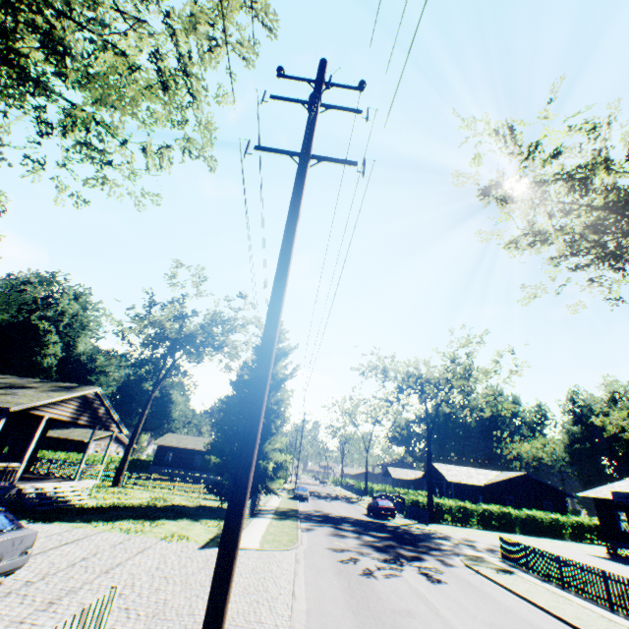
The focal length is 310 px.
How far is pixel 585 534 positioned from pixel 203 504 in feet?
141

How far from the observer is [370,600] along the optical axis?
33.3 ft

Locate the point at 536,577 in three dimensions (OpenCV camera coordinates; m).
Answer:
(11.02, 13.07, 15.63)

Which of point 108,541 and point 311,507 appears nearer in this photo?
point 108,541

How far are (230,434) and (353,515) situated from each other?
2689cm

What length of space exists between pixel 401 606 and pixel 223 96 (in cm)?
2504

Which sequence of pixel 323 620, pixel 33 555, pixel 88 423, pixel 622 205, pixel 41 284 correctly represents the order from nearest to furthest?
pixel 323 620 < pixel 33 555 < pixel 622 205 < pixel 88 423 < pixel 41 284

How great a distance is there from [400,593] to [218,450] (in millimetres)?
17310

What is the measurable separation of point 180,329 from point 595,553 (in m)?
42.2

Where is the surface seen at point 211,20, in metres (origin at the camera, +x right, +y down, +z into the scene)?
(-3.26, -9.33, 9.97)

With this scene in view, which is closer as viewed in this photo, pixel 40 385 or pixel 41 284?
pixel 40 385

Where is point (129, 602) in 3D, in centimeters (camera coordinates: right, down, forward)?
(-467, 727, 792)

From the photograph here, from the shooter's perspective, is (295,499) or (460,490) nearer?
(295,499)

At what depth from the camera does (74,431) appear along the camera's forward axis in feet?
170

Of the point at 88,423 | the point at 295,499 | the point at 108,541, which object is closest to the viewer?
the point at 108,541

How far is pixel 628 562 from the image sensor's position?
2470 centimetres

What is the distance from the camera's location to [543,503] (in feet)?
136

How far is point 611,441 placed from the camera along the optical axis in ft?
250

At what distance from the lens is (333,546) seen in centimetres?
1691

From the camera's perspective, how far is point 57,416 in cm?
1812

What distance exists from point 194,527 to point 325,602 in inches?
424

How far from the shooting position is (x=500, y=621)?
983cm

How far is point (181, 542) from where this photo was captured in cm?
1398
